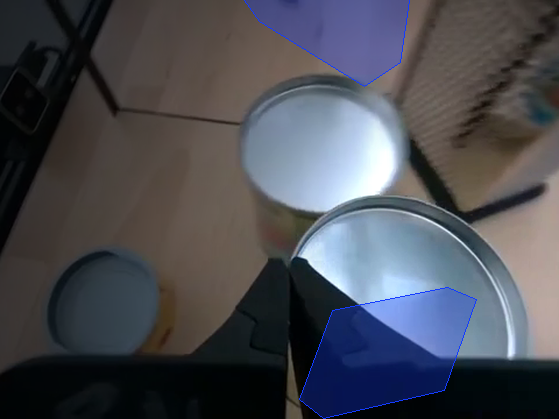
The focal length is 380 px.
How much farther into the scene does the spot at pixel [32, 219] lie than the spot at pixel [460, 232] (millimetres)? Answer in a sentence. The range offset of the spot at pixel [32, 219] beyond the spot at pixel [460, 232] is 187 mm.
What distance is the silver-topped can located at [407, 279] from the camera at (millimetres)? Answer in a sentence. The image puts the silver-topped can located at [407, 279] at a depth of 106 mm.
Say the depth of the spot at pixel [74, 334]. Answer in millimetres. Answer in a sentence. The depth of the spot at pixel [74, 334] is 193 mm.
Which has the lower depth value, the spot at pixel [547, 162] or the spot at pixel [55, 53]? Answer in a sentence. Of the spot at pixel [547, 162] and the spot at pixel [55, 53], the camera is closer to the spot at pixel [547, 162].
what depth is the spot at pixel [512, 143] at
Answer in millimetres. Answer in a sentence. Seen from the camera, the spot at pixel [512, 143] lies at a depth of 223 mm.
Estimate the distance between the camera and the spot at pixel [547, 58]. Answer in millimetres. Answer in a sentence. The distance from the camera to the spot at pixel [547, 58] comes out to 188 mm.
